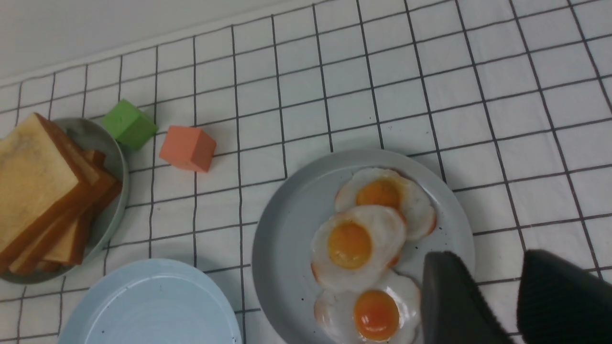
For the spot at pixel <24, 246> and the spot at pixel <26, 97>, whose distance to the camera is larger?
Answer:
The spot at pixel <26, 97>
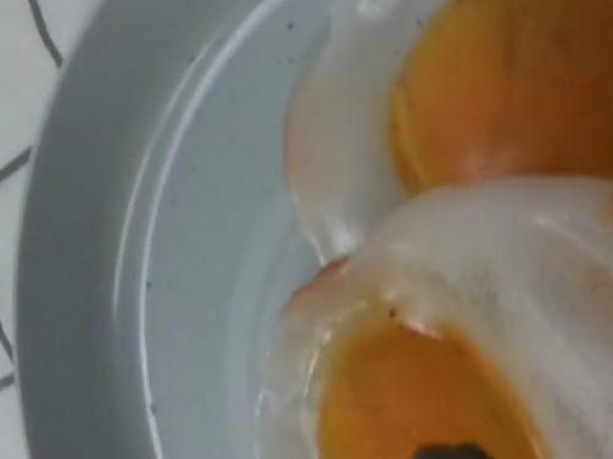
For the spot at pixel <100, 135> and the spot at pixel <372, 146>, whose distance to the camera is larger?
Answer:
The spot at pixel <100, 135>
